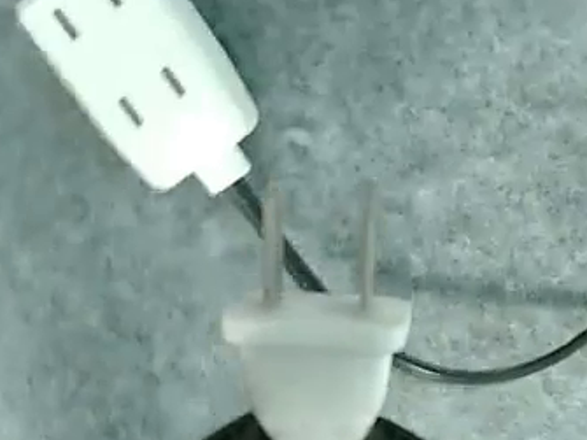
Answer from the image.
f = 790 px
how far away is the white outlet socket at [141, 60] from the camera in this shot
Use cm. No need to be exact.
17

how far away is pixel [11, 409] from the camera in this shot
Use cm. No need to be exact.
21

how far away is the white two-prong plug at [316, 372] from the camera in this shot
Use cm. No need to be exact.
11

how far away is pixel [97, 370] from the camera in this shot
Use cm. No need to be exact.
21

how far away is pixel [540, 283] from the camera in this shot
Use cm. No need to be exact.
20

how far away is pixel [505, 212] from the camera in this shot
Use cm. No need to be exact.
20

